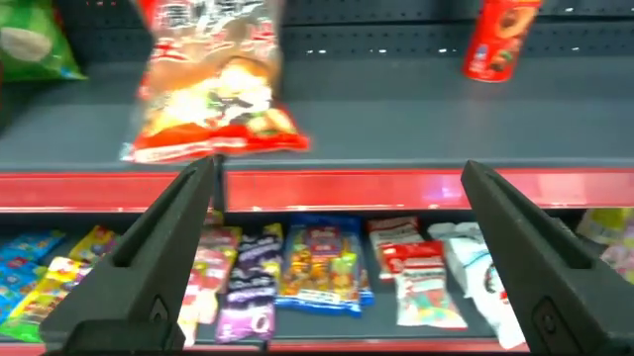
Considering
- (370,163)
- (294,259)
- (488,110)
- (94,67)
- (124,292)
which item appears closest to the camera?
(124,292)

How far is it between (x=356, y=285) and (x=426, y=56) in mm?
445

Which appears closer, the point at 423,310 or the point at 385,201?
the point at 385,201

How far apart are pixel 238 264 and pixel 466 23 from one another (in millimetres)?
643

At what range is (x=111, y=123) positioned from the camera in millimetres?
406

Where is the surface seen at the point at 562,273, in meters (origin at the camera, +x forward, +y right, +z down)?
(0.076, 0.057, 0.020)

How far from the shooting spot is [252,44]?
1.176 ft

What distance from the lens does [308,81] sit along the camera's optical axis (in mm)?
490

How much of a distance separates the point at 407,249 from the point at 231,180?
507 millimetres

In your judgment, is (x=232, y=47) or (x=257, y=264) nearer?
(x=232, y=47)

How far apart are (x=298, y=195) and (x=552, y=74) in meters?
0.464

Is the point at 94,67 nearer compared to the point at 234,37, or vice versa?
the point at 234,37

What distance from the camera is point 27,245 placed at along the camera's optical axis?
0.797 metres

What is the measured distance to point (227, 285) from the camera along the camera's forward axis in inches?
27.40

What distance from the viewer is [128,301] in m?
0.068

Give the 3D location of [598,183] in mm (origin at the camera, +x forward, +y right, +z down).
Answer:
(324, 280, -3)

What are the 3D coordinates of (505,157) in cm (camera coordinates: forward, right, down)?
(33.3, 19.3, -2.9)

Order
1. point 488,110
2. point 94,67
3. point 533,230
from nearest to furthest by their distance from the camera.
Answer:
point 533,230 → point 488,110 → point 94,67

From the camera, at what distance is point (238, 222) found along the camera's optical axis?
32.30 inches

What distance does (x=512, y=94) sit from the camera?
0.455m

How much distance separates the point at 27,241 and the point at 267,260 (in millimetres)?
610

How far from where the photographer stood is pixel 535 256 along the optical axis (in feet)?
0.276

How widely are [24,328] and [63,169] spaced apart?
1.579 ft
